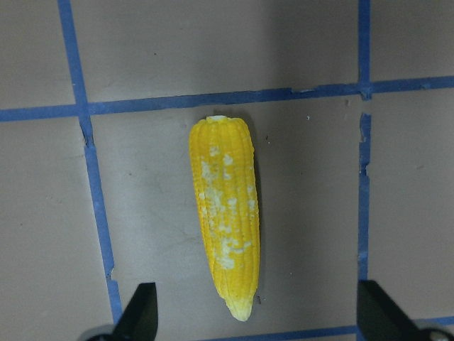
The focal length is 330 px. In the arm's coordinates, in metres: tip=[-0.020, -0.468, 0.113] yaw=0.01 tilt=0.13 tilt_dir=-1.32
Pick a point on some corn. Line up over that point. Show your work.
Corn: pixel (223, 214)
Going straight down, the gripper lands at: (241, 219)
Gap right in the image: about -0.013 m
Gap up in the image: about 0.005 m
Image right, in the arm's axes = (cos(yaw), sin(yaw)) = (cos(0.01), sin(0.01)) = (1.000, 0.010)
Image up, in the arm's axes = (-sin(yaw), cos(yaw)) = (-0.010, 1.000)
Move = gap right * image right + gap up * image up = -0.013 * (1.000, 0.010) + 0.005 * (-0.010, 1.000) = (-0.013, 0.005) m
Target = tip + move = (-0.020, -0.468) + (-0.013, 0.005) = (-0.033, -0.463) m
Distance to move = sqrt((-0.013)^2 + 0.005^2) = 0.014 m
Lined up before the move (within 0.02 m)? 0.014 < 0.02, so yes
